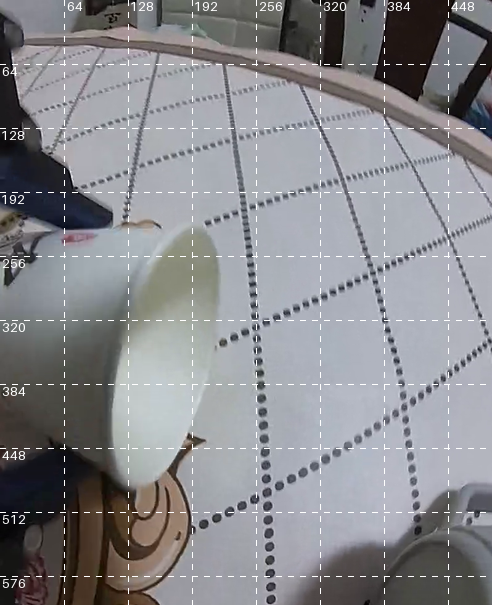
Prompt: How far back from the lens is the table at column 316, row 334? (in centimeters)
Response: I'd say 15.3 cm.

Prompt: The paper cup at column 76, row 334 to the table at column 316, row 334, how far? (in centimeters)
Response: Estimated: 10.3 cm.

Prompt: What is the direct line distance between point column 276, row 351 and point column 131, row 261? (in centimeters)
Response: My estimate is 8.3 cm.

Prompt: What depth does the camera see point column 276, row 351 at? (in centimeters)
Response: Roughly 14.8 cm from the viewpoint.

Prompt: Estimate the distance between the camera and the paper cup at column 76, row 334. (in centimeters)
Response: Around 7.4 cm.

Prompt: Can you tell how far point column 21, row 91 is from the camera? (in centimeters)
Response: 25.8 cm, roughly.

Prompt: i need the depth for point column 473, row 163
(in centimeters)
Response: 24.2 cm or so.

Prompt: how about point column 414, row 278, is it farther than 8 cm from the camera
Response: Yes.

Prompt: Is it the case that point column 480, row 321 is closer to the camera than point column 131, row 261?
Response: No.

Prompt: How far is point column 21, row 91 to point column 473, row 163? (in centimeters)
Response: ~38.3 cm

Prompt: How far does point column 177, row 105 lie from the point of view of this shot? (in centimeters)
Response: Around 23.8 cm.

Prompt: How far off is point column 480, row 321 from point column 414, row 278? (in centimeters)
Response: I get 4.3 cm.

